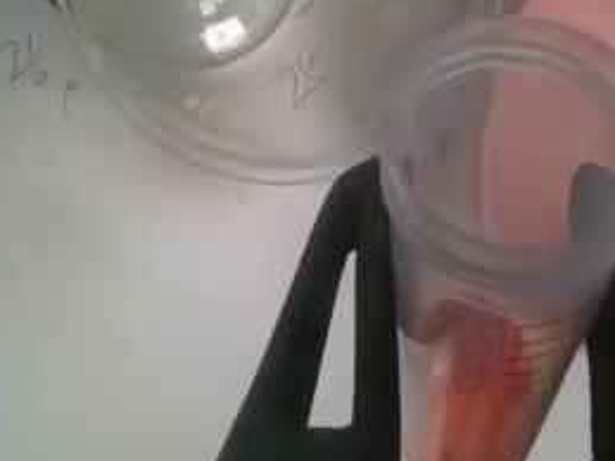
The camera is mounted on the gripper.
Judging from the image, how far is point <198, 352> from point <79, 46> in cm? 10.6 cm
What's the camera depth reading for point <134, 10> in cm? 22.6 cm
Looking at this photo, what's the depth of point <79, 46> in cm? 22.6 cm
What's the distance to point <305, 93> from the camera position in cm? 25.2 cm
Depth ordering question: point <191, 438> in front of point <186, 41> relative to the camera? no
Find the depth of point <205, 350>. Use cm. 27.1 cm
For this image, determine the depth of point <198, 352>. Use cm. 27.0 cm
